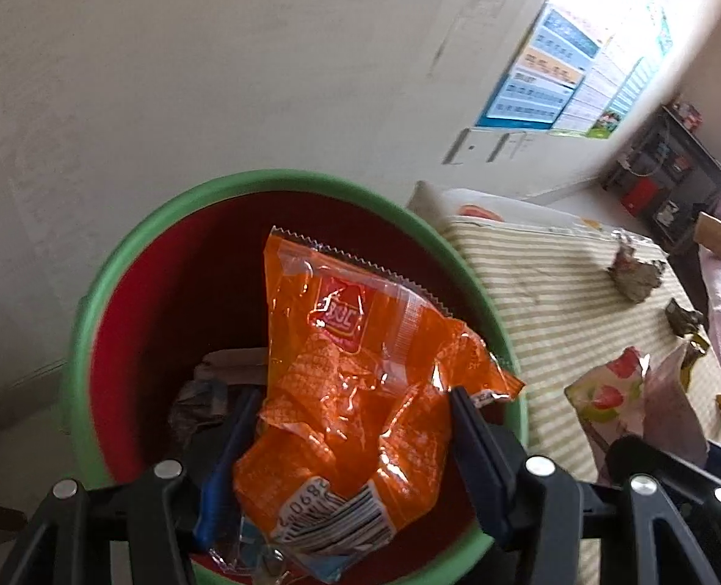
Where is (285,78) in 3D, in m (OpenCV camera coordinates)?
(-0.078, -0.224, 0.344)

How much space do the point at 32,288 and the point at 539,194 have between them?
1.504m

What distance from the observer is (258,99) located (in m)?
0.347

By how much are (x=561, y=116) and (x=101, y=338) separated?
42.81 inches

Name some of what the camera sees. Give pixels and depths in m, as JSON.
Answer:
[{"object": "bin", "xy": [115, 283], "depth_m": 0.163}, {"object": "orange wrapper", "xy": [359, 380], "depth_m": 0.111}, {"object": "crumpled brown wad", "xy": [637, 274], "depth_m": 0.337}, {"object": "striped worktop", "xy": [554, 295], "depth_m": 0.312}, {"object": "pink strawberry-printed wrapper", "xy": [612, 399], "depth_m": 0.116}]

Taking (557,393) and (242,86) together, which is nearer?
(557,393)

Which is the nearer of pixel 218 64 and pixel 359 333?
pixel 359 333

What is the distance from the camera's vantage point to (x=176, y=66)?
0.258 m

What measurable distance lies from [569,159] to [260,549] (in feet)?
4.908

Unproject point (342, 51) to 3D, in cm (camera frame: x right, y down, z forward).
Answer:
(-1.8, -26.5, 35.2)

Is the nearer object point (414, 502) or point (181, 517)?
point (181, 517)

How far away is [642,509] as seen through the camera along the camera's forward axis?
51mm

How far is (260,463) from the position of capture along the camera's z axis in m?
0.083

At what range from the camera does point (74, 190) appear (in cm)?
28.0

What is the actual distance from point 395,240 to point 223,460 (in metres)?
0.201

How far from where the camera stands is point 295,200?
239 millimetres

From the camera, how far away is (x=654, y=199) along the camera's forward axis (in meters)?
1.872

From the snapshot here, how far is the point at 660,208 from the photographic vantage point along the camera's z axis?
186.1cm
